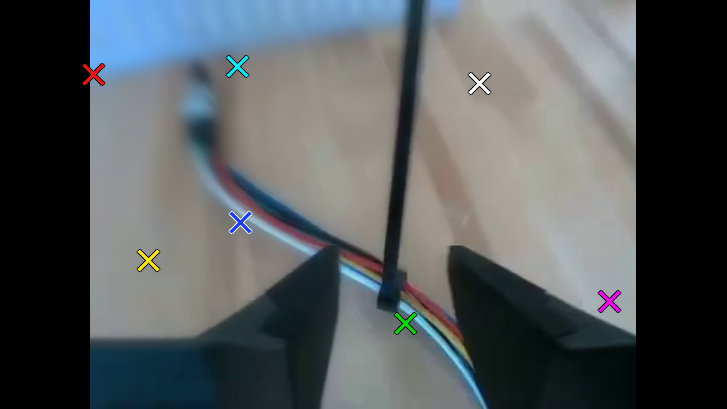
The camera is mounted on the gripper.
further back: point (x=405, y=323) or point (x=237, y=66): Point (x=237, y=66)
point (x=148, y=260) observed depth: 14.7 centimetres
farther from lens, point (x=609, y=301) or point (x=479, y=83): Point (x=479, y=83)
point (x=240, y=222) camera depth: 16.0 centimetres
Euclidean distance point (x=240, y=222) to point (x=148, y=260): 3.9 centimetres
